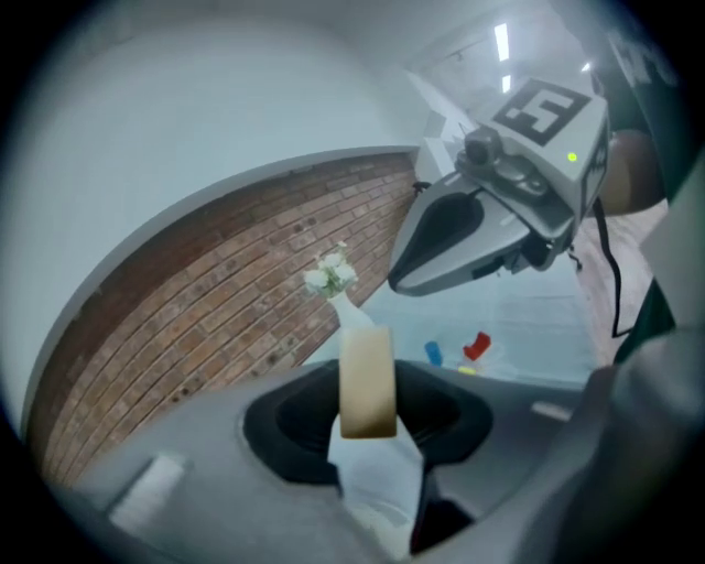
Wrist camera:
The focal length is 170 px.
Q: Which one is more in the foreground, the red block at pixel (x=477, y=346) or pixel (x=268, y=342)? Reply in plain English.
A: Comparing the red block at pixel (x=477, y=346) with pixel (x=268, y=342), the nearer to the camera is the red block at pixel (x=477, y=346).
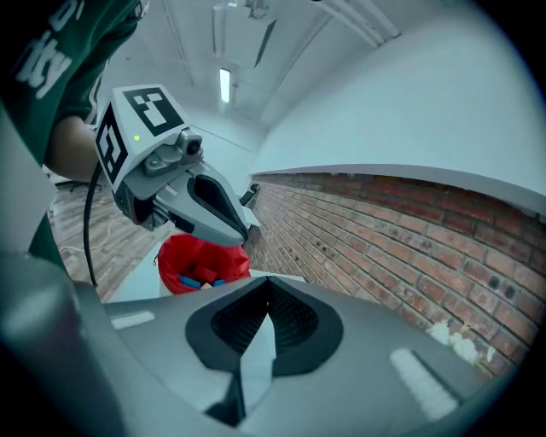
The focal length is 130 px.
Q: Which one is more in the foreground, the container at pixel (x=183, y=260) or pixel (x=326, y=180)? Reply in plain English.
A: Comparing the container at pixel (x=183, y=260) with pixel (x=326, y=180), the nearer to the camera is the container at pixel (x=183, y=260).
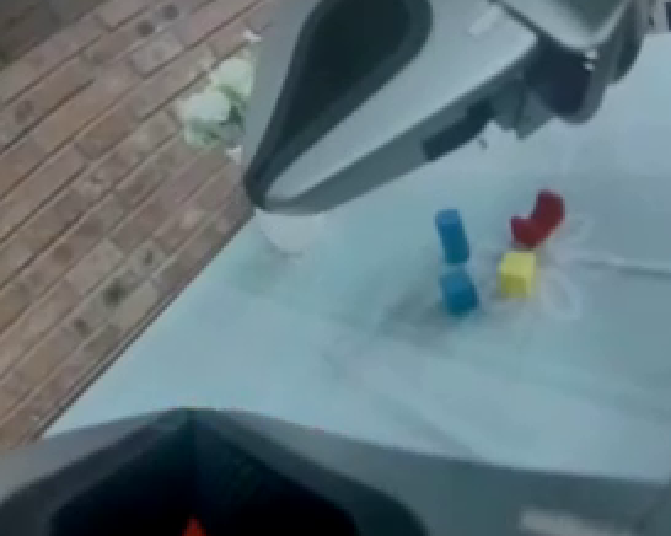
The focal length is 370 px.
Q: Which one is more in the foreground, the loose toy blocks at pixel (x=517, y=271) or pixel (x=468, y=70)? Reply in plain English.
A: Comparing the loose toy blocks at pixel (x=517, y=271) with pixel (x=468, y=70), the nearer to the camera is pixel (x=468, y=70).
